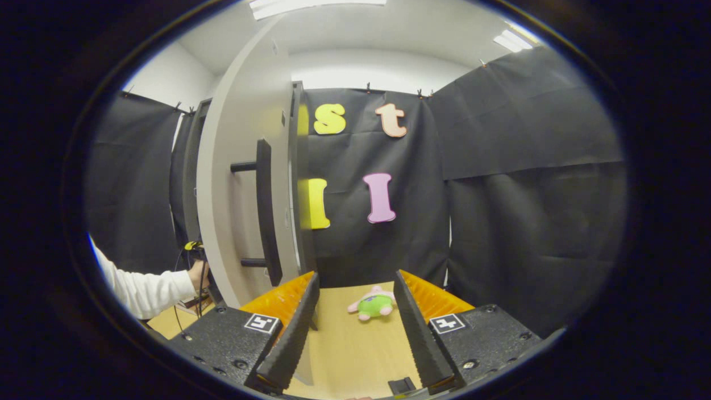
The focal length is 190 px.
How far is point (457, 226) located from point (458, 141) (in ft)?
1.603

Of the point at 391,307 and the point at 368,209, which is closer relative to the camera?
the point at 391,307

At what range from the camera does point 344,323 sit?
512 millimetres

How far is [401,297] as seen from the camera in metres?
0.108

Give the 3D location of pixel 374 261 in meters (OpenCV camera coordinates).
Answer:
(0.104, 0.375, 0.928)

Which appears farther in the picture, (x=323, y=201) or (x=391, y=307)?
(x=323, y=201)

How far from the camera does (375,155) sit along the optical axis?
94.8 cm

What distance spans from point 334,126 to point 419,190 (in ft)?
1.988

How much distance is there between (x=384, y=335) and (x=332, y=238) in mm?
593

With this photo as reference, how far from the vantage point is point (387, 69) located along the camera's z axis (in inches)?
39.04

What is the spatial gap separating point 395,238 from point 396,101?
3.019 ft

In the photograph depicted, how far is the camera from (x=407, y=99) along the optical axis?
0.962 m

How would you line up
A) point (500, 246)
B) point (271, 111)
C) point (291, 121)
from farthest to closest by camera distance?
point (500, 246) → point (291, 121) → point (271, 111)

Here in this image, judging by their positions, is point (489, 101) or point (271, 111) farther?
point (489, 101)

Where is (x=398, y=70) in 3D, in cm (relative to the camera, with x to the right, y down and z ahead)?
(30.9, -107.6, 98.7)

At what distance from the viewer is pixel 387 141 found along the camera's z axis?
37.32 inches

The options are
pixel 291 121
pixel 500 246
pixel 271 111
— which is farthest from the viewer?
pixel 500 246

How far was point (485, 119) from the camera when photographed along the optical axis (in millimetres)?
567

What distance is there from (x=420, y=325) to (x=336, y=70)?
1448 millimetres

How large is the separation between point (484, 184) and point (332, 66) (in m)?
1.295

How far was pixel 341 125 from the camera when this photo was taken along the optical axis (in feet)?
3.131

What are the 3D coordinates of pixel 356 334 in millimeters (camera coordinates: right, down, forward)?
(2, 495, 440)

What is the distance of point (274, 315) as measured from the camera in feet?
0.246
